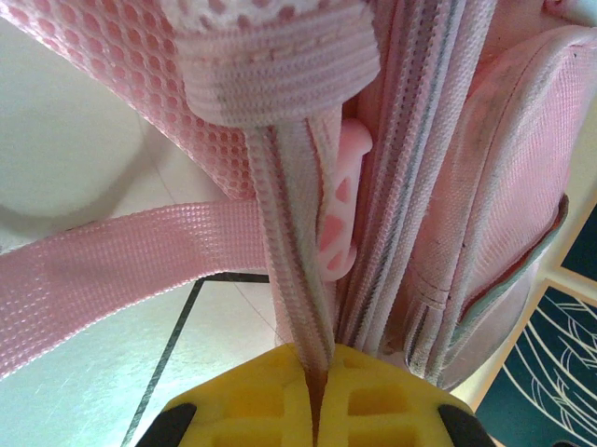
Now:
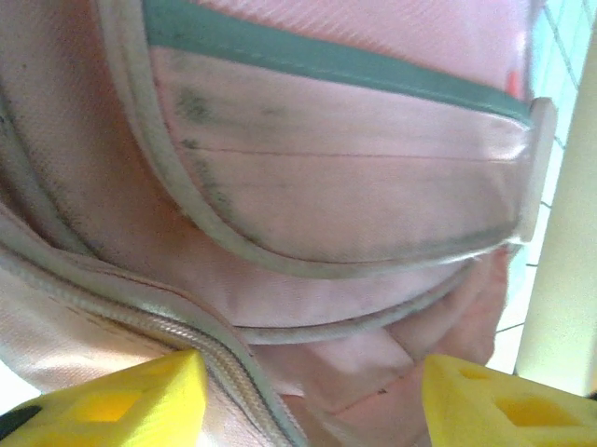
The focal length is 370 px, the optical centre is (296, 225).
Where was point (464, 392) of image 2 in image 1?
on the gripper
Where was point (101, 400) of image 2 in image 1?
on the gripper
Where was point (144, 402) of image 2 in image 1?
on the gripper
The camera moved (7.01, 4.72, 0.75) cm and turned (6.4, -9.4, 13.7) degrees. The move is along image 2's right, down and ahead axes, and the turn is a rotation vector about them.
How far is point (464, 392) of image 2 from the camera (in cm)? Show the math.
Match in image 1: it moves with the camera, so can't triangulate
Estimated depth: about 7.2 cm
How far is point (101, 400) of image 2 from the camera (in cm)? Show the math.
Match in image 1: it moves with the camera, so can't triangulate
Estimated depth: about 6.7 cm
